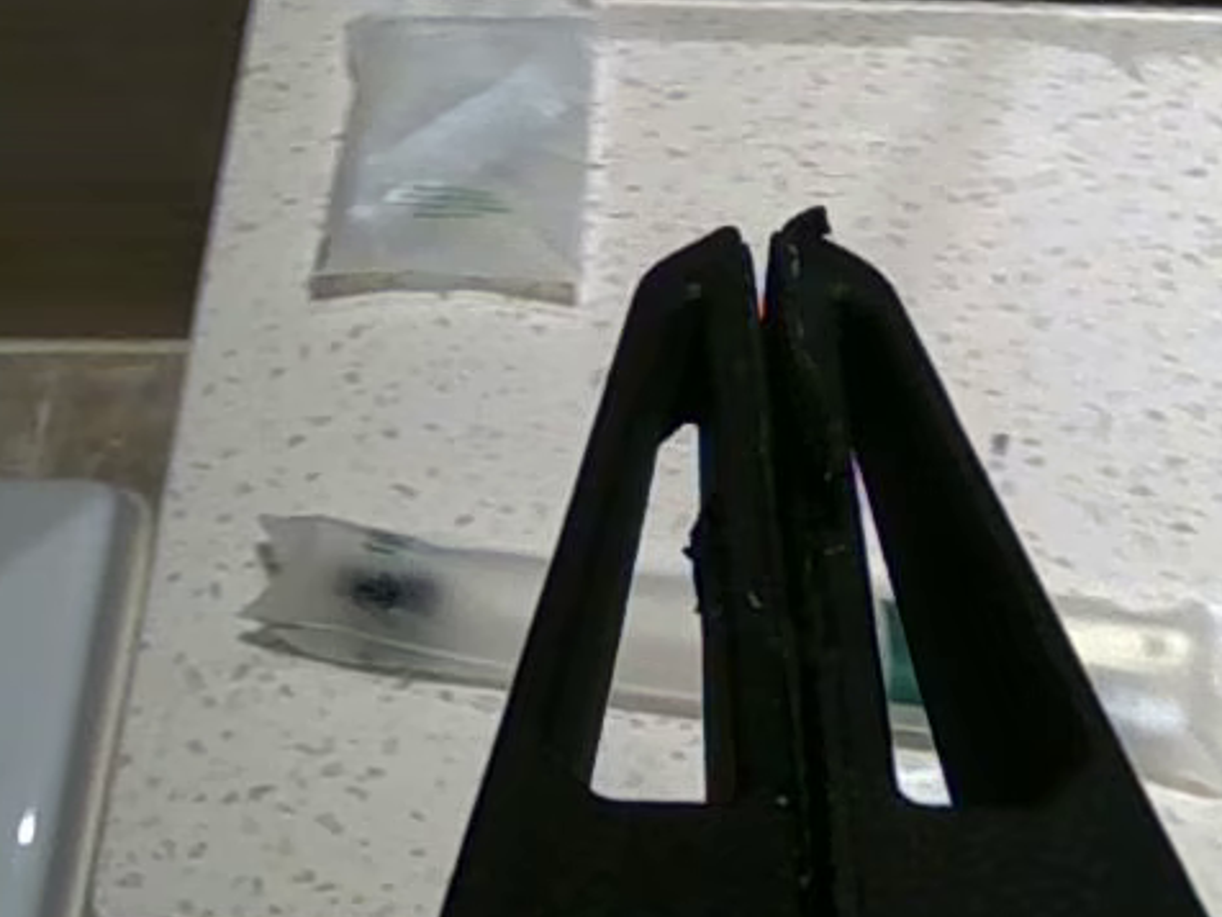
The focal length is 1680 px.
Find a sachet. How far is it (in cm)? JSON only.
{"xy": [463, 155], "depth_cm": 40.4}
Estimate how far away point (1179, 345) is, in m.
0.40
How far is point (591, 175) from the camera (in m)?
0.42
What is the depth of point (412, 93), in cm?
41.5
